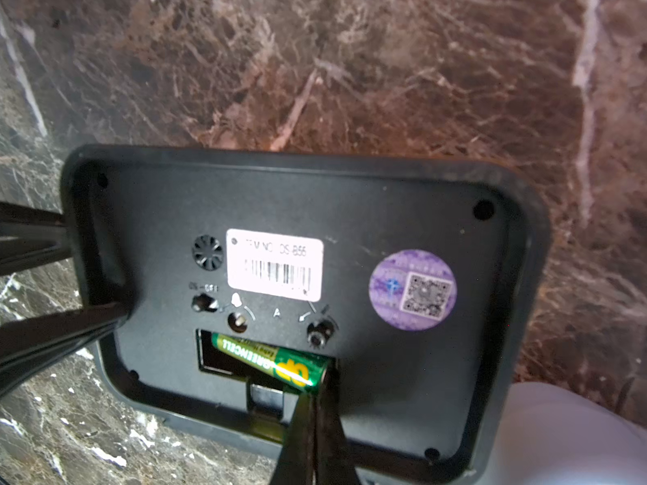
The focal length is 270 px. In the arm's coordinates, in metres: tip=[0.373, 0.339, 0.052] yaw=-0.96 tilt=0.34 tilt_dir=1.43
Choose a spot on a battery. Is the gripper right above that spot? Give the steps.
Battery: pixel (275, 362)
Spot straight below the gripper: (333, 343)
Error right in the picture ≈ -0.013 m
Error up in the picture ≈ 0.015 m (as if seen from straight overhead; perspective puts the point's pixel below the landing spot)
Picture right, in the arm's axes = (cos(yaw), sin(yaw)) = (cos(-0.96), sin(-0.96)) = (0.574, -0.819)
Picture up, in the arm's axes = (-sin(yaw), cos(yaw)) = (0.819, 0.574)
Move = error right × picture right + error up × picture up = -0.013 × (0.574, -0.819) + 0.015 × (0.819, 0.574) = (0.005, 0.019) m
Target = tip + move = (0.373, 0.339) + (0.005, 0.019) = (0.378, 0.358) m
Length of the move = √(0.005² + 0.019²) = 0.01965 m
Lined up (within 0.02 m)? 0.01965 < 0.02, so yes
